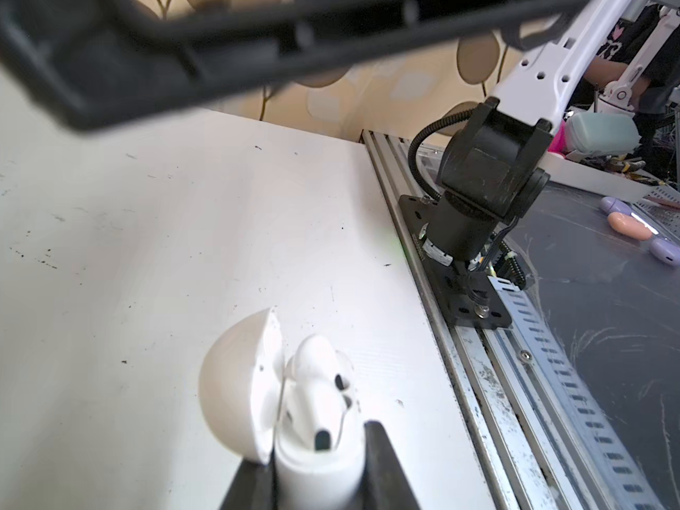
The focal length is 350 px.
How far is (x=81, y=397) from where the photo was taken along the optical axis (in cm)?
20.3

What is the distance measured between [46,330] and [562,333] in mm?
446

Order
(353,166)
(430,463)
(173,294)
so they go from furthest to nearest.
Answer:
1. (353,166)
2. (173,294)
3. (430,463)

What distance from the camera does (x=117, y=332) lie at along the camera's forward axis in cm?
23.7

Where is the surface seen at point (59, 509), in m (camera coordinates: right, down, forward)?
(-0.137, 0.115, 0.167)

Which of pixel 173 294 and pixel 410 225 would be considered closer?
pixel 173 294

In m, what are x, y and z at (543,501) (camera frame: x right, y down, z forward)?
(0.132, 0.151, 0.243)

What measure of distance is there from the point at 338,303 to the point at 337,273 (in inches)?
1.44

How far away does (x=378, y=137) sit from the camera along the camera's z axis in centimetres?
63.3

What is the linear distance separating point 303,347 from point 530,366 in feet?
0.990

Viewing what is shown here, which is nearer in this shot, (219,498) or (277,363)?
(277,363)

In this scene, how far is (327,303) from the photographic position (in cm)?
31.3

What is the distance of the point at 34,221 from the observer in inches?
11.11

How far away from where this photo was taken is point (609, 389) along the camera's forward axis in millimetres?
333

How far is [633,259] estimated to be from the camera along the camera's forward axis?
0.541m

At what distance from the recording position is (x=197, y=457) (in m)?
0.200

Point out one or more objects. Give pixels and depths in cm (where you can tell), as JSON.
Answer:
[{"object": "lid", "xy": [238, 380], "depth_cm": 7.8}, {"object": "white earbuds", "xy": [317, 363]}, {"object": "white case", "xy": [317, 477], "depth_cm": 7.2}]

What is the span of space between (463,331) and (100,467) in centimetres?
28.7
